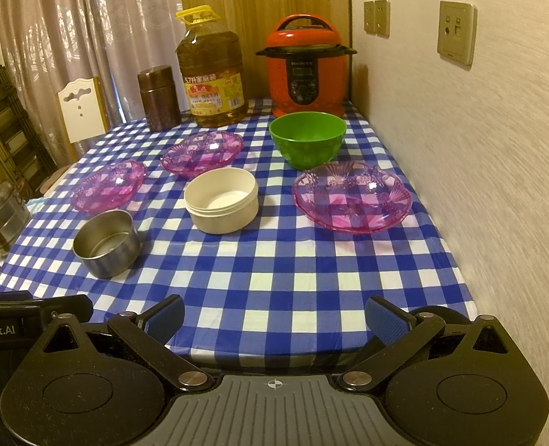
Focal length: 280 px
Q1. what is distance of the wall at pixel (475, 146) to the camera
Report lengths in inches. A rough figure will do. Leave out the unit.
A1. 11

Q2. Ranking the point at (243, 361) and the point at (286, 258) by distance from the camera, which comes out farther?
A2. point at (286, 258)

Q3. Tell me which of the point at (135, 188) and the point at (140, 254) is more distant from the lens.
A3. point at (135, 188)

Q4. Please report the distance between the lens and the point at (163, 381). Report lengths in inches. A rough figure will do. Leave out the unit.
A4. 2

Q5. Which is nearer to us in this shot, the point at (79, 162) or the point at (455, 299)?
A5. point at (455, 299)

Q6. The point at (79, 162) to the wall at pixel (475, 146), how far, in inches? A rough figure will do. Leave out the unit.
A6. 37

